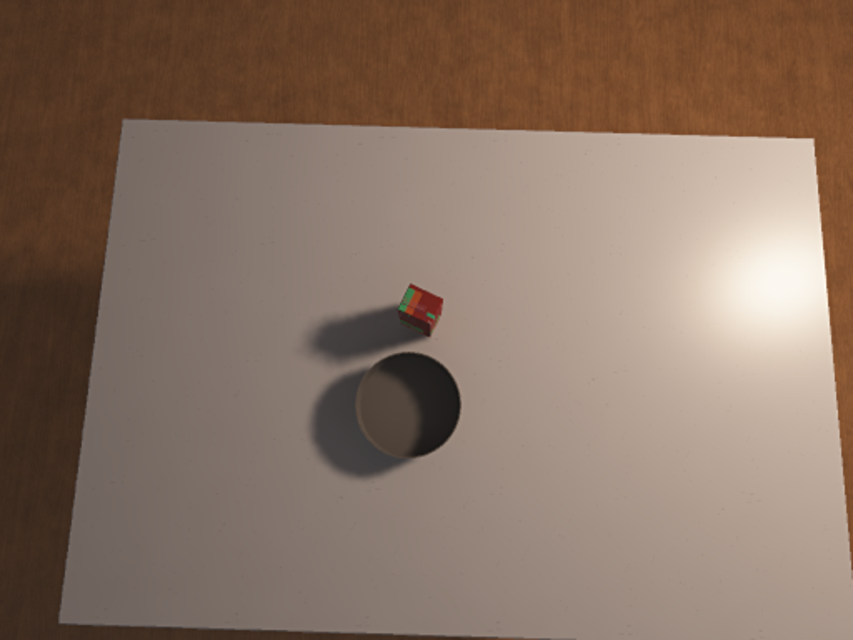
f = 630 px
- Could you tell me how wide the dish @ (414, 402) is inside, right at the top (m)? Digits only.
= 0.133
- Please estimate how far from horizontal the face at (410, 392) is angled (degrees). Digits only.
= 0
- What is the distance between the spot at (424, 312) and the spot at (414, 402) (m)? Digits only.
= 0.145
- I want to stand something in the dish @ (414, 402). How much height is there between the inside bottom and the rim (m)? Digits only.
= 0.047
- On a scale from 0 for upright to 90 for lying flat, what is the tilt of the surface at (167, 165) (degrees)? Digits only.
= 90
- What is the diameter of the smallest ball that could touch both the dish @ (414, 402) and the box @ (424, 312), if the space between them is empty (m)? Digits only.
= 0.030
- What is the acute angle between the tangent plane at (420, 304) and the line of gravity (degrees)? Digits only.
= 90
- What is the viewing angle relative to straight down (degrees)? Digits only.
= 11
